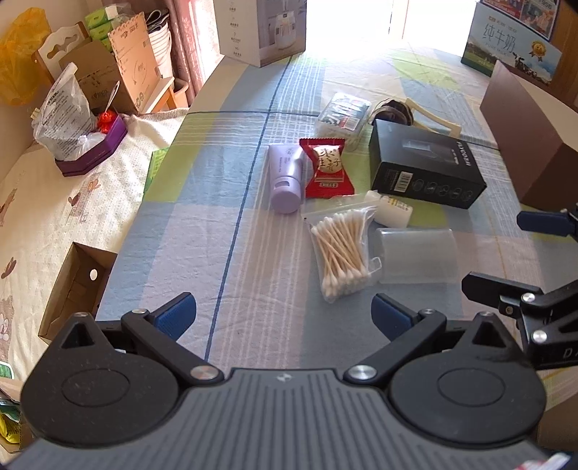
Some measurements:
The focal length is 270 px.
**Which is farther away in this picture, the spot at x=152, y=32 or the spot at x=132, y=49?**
Looking at the spot at x=152, y=32 and the spot at x=132, y=49, the one further back is the spot at x=152, y=32.

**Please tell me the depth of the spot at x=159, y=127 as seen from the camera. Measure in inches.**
Looking through the camera, the spot at x=159, y=127 is about 30.6 inches away.

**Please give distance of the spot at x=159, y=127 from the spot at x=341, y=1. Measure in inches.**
In the real scene, the spot at x=159, y=127 and the spot at x=341, y=1 are separated by 52.2 inches, point to point.

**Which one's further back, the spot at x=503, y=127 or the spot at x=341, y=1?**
In this photo, of the spot at x=503, y=127 and the spot at x=341, y=1, the more distant one is the spot at x=341, y=1.

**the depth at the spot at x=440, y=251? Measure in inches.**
The range from the camera to the spot at x=440, y=251 is 7.7 inches.

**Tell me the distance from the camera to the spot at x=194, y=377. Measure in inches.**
From the look of it, the spot at x=194, y=377 is 2.3 inches from the camera.

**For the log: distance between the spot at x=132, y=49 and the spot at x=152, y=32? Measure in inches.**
The straight-line distance between the spot at x=132, y=49 and the spot at x=152, y=32 is 10.4 inches.

